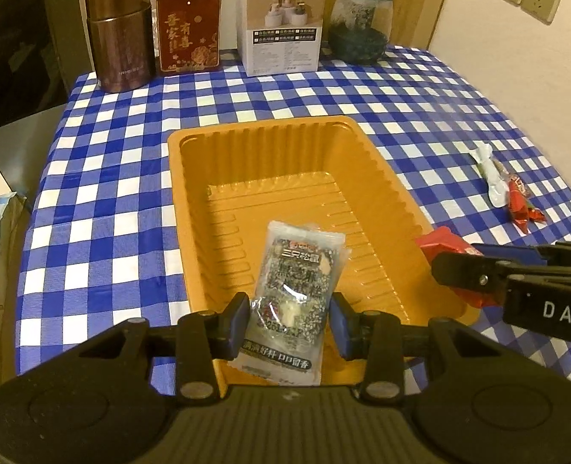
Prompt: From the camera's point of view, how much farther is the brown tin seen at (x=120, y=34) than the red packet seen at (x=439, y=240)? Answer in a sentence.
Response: Depth-wise, the brown tin seen at (x=120, y=34) exceeds the red packet seen at (x=439, y=240) by 205 millimetres.

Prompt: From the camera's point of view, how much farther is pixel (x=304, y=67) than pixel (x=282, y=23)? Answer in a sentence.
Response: Depth-wise, pixel (x=304, y=67) exceeds pixel (x=282, y=23) by 81 millimetres.

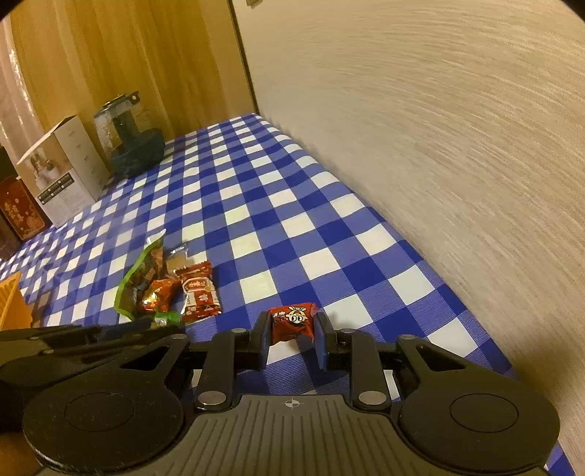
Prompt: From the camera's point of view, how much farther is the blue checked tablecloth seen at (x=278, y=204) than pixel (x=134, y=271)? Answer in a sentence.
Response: Depth-wise, the blue checked tablecloth seen at (x=278, y=204) exceeds pixel (x=134, y=271) by 76 millimetres.

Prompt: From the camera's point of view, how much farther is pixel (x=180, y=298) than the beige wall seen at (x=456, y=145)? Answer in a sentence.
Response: Depth-wise, pixel (x=180, y=298) exceeds the beige wall seen at (x=456, y=145) by 98 millimetres.

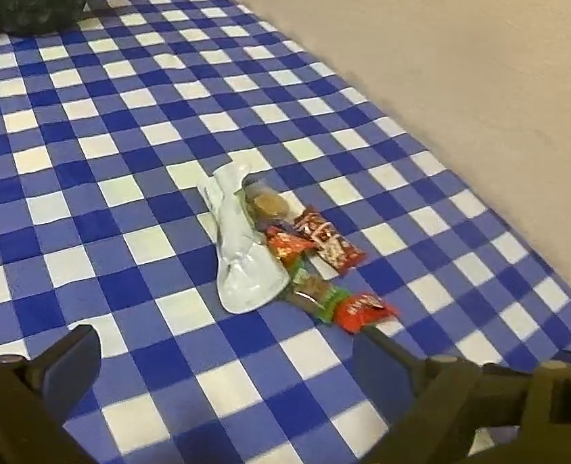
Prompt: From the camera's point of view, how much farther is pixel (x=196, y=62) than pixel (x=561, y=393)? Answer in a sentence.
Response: Depth-wise, pixel (x=196, y=62) exceeds pixel (x=561, y=393) by 410 millimetres.

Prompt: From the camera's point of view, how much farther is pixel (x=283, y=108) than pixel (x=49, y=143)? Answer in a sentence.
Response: Depth-wise, pixel (x=283, y=108) exceeds pixel (x=49, y=143) by 108 millimetres.

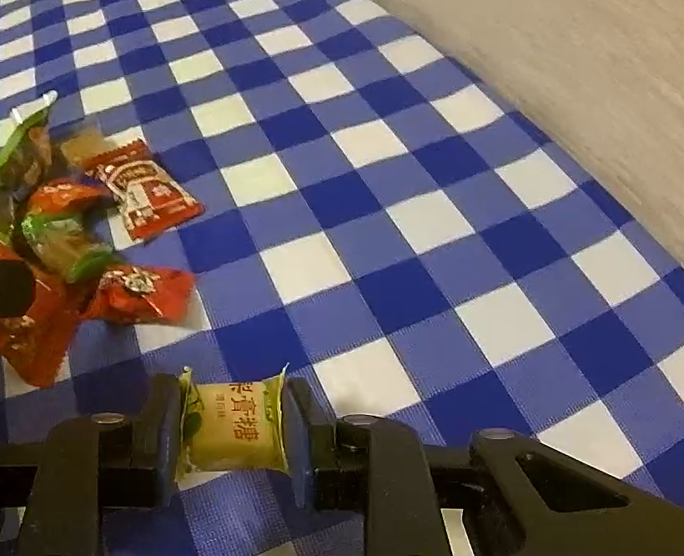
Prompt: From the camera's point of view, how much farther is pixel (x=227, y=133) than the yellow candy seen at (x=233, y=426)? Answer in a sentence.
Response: Depth-wise, pixel (x=227, y=133) exceeds the yellow candy seen at (x=233, y=426) by 159 millimetres.

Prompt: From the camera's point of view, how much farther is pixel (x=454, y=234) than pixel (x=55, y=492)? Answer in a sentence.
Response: Depth-wise, pixel (x=454, y=234) exceeds pixel (x=55, y=492) by 176 millimetres.

